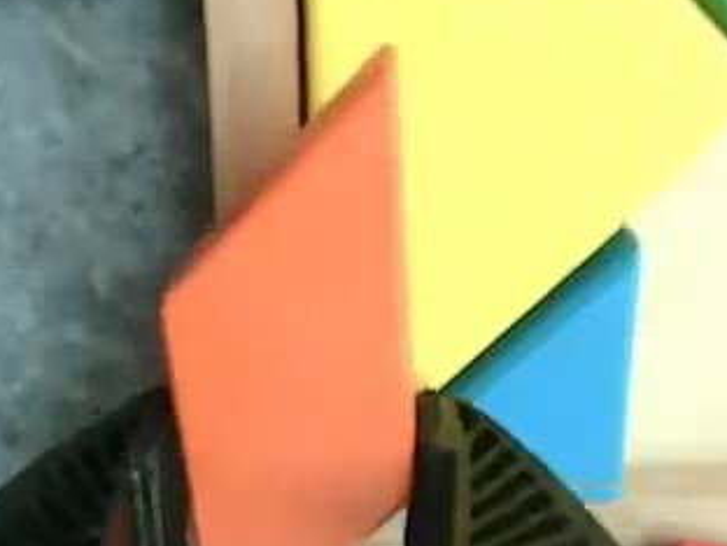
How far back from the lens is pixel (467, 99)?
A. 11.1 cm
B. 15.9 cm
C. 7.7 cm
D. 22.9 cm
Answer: A.
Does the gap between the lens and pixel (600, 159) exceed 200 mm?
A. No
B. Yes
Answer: A.
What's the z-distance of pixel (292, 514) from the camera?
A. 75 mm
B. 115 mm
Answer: B.
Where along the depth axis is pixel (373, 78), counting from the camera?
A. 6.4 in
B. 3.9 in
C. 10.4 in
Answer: B.
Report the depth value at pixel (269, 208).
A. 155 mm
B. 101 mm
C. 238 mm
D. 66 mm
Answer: B.
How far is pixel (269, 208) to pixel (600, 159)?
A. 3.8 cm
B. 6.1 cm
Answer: A.
